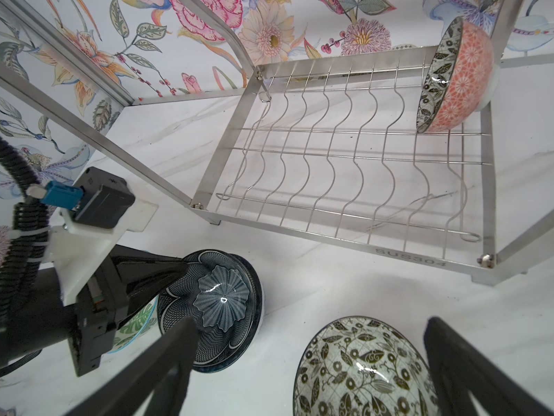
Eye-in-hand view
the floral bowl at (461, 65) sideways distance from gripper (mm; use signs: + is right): +151
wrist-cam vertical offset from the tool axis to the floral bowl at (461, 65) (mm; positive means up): +93
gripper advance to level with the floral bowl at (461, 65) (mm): 189
